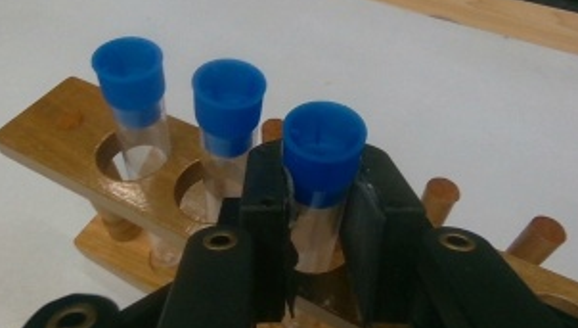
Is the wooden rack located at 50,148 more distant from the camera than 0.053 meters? Yes
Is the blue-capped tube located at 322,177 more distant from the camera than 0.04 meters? Yes
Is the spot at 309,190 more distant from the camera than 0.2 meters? No
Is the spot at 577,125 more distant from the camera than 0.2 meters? Yes
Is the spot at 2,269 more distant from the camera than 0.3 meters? No
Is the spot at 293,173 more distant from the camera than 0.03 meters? Yes
